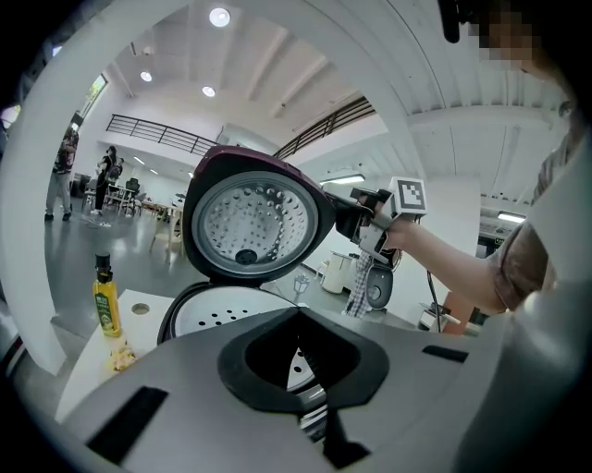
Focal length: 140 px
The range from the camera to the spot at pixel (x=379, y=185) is 2.65 m.
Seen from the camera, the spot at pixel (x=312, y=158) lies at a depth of 2.60 m.
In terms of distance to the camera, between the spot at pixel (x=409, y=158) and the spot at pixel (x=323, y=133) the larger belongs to the spot at pixel (x=323, y=133).
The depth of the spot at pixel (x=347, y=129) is 1.91 m.
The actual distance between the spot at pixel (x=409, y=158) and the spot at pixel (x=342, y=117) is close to 1.62 m.
